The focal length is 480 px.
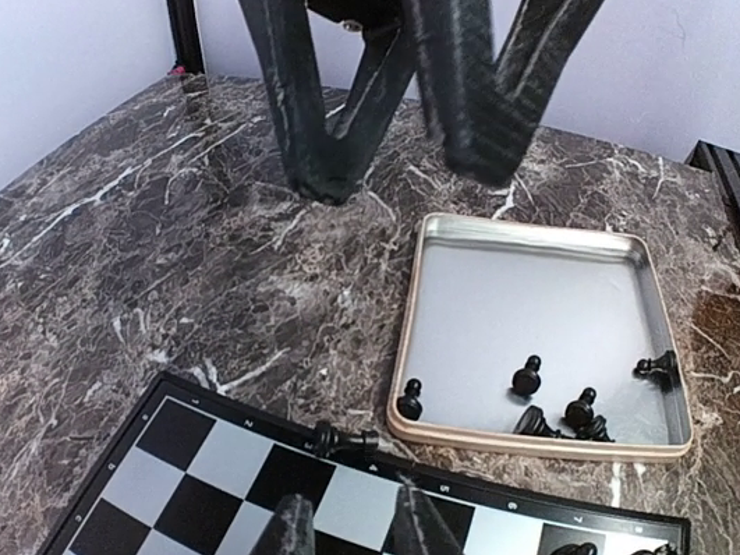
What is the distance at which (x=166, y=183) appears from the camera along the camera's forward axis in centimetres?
39.4

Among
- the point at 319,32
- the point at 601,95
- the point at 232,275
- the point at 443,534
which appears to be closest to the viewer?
the point at 443,534

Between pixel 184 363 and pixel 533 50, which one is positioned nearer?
pixel 533 50

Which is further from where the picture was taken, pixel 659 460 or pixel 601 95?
pixel 601 95

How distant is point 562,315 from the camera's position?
0.943ft

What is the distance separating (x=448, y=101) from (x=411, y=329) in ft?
0.72

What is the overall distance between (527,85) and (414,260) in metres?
0.25

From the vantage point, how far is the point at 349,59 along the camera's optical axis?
57.1 centimetres

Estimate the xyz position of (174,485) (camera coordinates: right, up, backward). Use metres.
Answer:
(-0.088, -0.097, -0.193)

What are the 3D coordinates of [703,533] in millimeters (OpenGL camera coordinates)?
(172, -132, -181)

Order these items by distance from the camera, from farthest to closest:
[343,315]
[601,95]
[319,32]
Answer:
1. [319,32]
2. [601,95]
3. [343,315]

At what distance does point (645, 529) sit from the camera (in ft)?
0.57

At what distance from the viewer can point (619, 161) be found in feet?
1.39

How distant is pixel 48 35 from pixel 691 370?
0.69m

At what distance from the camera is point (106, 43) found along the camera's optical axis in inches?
19.99

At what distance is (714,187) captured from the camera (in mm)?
398

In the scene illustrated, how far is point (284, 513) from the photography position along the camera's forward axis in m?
0.08

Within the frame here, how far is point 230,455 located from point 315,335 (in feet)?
0.31

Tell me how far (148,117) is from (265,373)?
15.41 inches

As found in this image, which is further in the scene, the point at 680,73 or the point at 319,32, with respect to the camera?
the point at 319,32

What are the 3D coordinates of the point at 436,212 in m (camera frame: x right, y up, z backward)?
(0.048, 0.046, -0.338)

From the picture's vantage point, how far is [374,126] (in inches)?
4.60

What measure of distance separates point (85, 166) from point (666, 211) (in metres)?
0.56
